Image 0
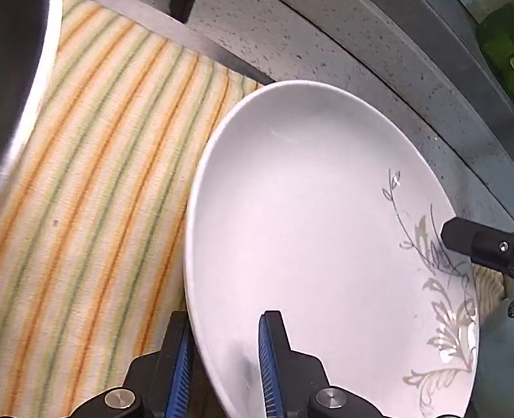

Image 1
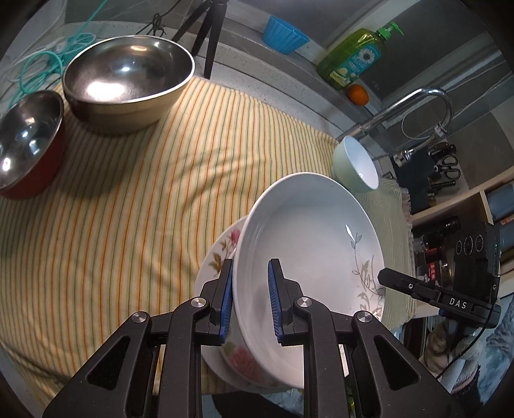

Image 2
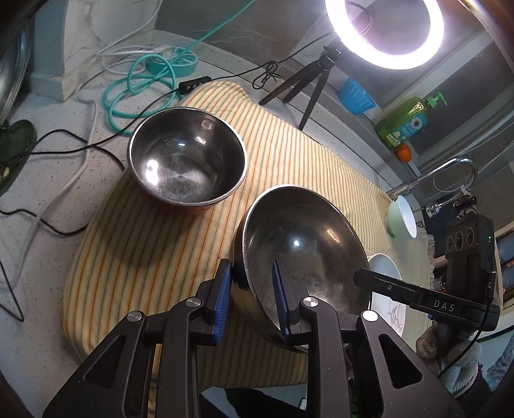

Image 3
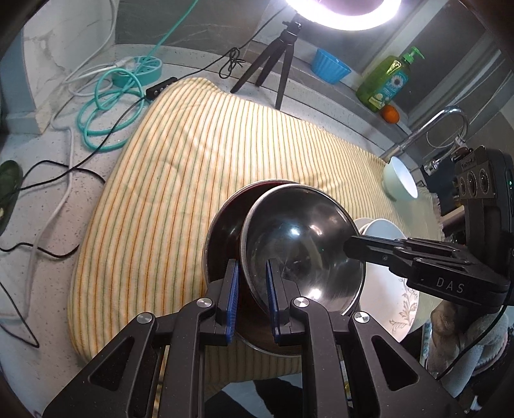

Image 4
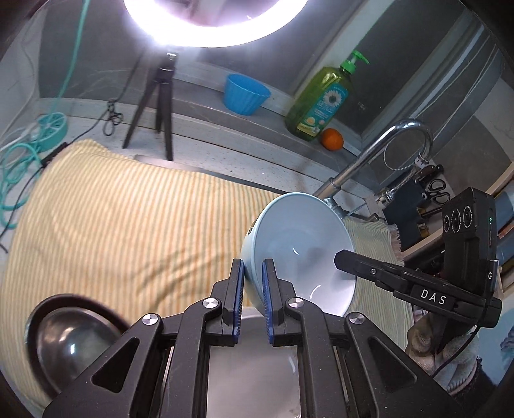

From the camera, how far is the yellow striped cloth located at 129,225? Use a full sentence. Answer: In camera coordinates, the yellow striped cloth located at 129,225 has a depth of 22.8cm.
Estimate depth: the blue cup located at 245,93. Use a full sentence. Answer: From where the picture was taken, the blue cup located at 245,93 is about 36.0cm away.
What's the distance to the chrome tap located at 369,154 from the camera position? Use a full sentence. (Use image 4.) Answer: From where the picture was taken, the chrome tap located at 369,154 is about 31.9cm away.
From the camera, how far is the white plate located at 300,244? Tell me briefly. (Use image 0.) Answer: The depth of the white plate located at 300,244 is 16.5cm.
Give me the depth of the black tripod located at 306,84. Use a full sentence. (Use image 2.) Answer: The range from the camera to the black tripod located at 306,84 is 36.4cm.
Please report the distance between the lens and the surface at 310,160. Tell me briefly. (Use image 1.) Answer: From the lens, the surface at 310,160 is about 31.9cm away.
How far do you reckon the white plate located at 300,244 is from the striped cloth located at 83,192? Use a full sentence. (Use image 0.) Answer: Going straight from the white plate located at 300,244 to the striped cloth located at 83,192 covers 8.9cm.
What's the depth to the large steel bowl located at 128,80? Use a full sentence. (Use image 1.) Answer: The large steel bowl located at 128,80 lies at roughly 15.7cm from the camera.
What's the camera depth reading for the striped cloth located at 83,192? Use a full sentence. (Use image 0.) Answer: Looking through the camera, the striped cloth located at 83,192 is about 12.8cm away.
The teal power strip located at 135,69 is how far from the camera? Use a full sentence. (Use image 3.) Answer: The depth of the teal power strip located at 135,69 is 26.0cm.
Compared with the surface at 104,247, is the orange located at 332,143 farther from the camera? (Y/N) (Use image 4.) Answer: Y
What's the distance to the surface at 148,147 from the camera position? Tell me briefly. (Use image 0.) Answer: The depth of the surface at 148,147 is 14.9cm.
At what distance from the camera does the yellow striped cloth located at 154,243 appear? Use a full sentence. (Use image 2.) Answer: The z-distance from the camera to the yellow striped cloth located at 154,243 is 16.9cm.
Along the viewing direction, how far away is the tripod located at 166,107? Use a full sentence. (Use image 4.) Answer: The distance from the camera to the tripod located at 166,107 is 27.6cm.
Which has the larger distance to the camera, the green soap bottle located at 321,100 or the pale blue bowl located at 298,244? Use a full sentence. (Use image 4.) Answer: Comparing the green soap bottle located at 321,100 with the pale blue bowl located at 298,244, the object at greater depth is the green soap bottle.
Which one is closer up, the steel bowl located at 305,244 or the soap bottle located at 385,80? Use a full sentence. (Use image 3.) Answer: The nearer to the camera, of the steel bowl located at 305,244 and the soap bottle located at 385,80, is the steel bowl.
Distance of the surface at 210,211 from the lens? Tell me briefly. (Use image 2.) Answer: The surface at 210,211 lies at roughly 20.9cm from the camera.
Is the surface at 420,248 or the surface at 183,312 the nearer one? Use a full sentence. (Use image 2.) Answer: Of the surface at 420,248 and the surface at 183,312, the one in front from the camera's view is the surface at 183,312.
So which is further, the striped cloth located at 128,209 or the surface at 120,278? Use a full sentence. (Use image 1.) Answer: Between the surface at 120,278 and the striped cloth located at 128,209, the one that lies farther from the camera is the striped cloth located at 128,209.
